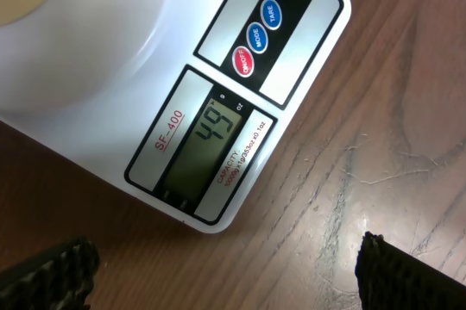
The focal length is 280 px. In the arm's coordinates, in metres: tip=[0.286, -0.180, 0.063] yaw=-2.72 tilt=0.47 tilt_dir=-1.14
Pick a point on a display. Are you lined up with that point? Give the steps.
Display: at (194, 168)
Where the gripper would land: (228, 219)
Gap right in the image ≈ -0.019 m
Gap up in the image ≈ 0.027 m
Image right, in the arm's axes = (cos(yaw), sin(yaw)) = (cos(-2.72), sin(-2.72)) = (-0.912, -0.409)
Image up, in the arm's axes = (-sin(yaw), cos(yaw)) = (0.409, -0.912)
Move = gap right × image right + gap up × image up = -0.019 × (-0.912, -0.409) + 0.027 × (0.409, -0.912) = (0.028, -0.017) m
Target = tip + move = (0.286, -0.180) + (0.028, -0.017) = (0.314, -0.197) m
Distance to move = √(0.028² + (-0.017)²) = 0.033 m
Lined up (within 0.02 m)? 0.033 ≥ 0.02, so no
